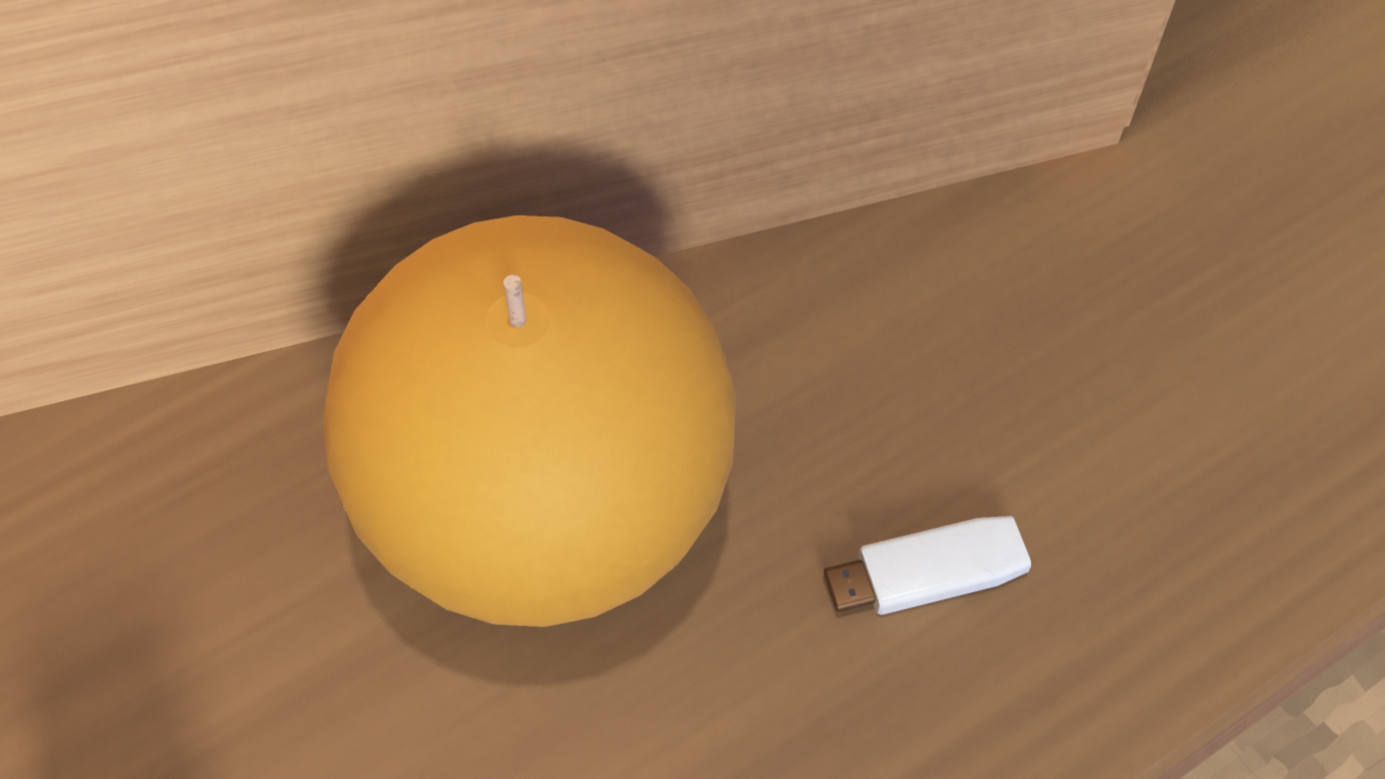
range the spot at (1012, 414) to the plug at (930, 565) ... 3.8 centimetres
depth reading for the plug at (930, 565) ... 29.6 centimetres
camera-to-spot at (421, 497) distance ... 25.2 centimetres
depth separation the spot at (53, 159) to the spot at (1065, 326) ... 6.5 centimetres
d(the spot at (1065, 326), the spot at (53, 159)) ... 18.2 centimetres
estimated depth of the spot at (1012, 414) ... 31.7 centimetres
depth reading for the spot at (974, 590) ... 29.8 centimetres
